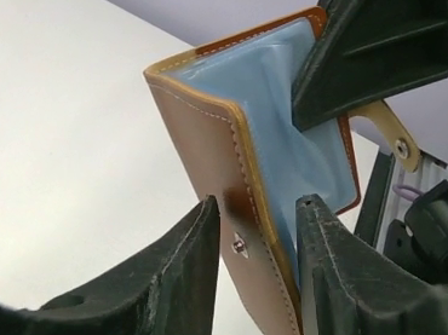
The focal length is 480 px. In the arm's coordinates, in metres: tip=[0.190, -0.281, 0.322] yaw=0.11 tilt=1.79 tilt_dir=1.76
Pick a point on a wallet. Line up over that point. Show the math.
Wallet: pixel (230, 146)
Going straight down, the gripper lands at: (260, 205)
Gap right in the image ≈ -0.015 m
Gap up in the image ≈ 0.005 m
Image right, in the arm's axes = (cos(yaw), sin(yaw)) = (cos(0.11), sin(0.11)) = (0.994, 0.110)
Image up, in the arm's axes = (-sin(yaw), cos(yaw)) = (-0.110, 0.994)
Move = gap right × image right + gap up × image up = -0.015 × (0.994, 0.110) + 0.005 × (-0.110, 0.994) = (-0.015, 0.003) m
New position = tip + move = (0.190, -0.281) + (-0.015, 0.003) = (0.175, -0.278) m
Length of the move = √((-0.015)² + 0.003²) = 0.015 m
Lined up to begin with (within 0.02 m)? 0.015 < 0.02, so yes
